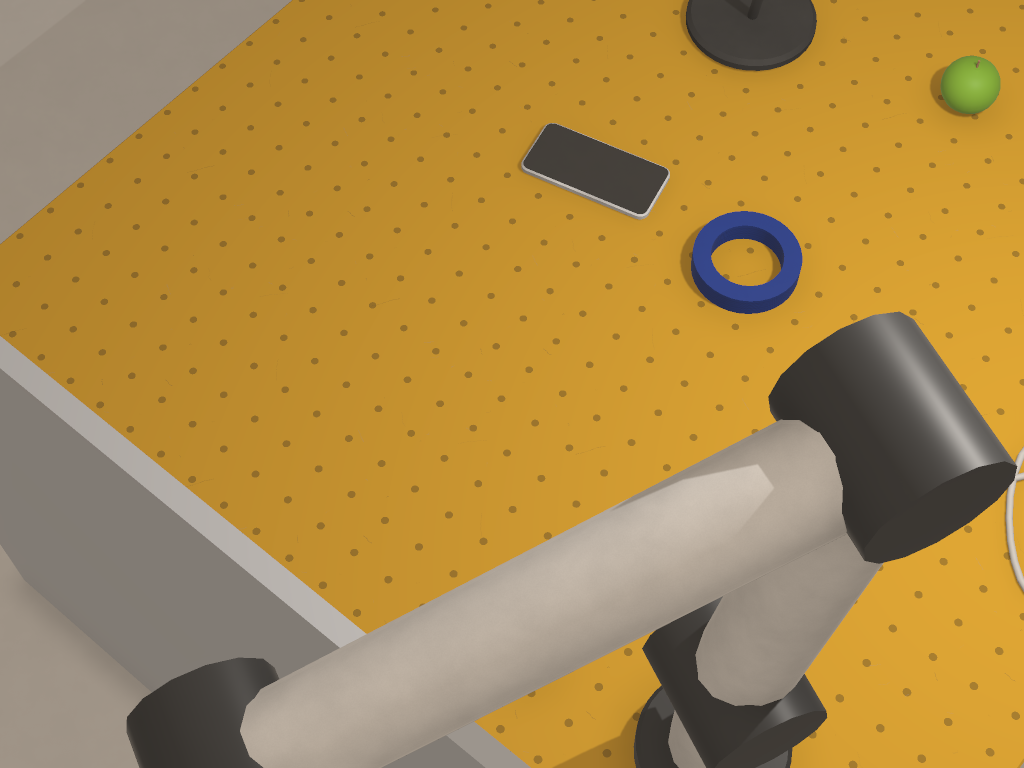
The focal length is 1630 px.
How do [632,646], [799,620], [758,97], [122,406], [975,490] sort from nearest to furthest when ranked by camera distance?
[975,490] → [799,620] → [632,646] → [122,406] → [758,97]

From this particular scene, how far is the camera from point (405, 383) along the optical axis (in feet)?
5.386

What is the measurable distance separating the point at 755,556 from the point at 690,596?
0.047 m

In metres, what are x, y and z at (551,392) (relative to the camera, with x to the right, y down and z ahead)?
(0.040, 0.009, 1.635)

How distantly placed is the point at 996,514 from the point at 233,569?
2.487 feet

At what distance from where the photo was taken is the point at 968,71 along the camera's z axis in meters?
1.767

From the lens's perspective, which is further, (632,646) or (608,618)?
(632,646)

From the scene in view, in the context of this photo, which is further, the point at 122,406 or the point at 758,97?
the point at 758,97

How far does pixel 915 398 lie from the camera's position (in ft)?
3.091

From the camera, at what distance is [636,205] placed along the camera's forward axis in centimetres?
174.0

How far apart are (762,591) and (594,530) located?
0.175m

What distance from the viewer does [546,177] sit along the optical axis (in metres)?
1.761

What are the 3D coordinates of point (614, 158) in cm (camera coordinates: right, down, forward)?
(11.2, -24.6, 177.2)

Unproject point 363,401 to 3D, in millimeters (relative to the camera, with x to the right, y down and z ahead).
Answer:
(-149, 18, 1631)

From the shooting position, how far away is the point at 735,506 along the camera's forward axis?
0.964m

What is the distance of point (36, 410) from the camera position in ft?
4.275

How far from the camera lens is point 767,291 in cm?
166.6

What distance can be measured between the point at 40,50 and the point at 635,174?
132.3 cm

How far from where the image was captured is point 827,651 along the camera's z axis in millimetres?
1496

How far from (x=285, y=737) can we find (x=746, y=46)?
1099 millimetres

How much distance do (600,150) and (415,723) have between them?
3.003 feet

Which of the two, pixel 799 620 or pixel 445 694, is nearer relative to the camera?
pixel 445 694

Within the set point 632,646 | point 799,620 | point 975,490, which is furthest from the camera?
point 632,646
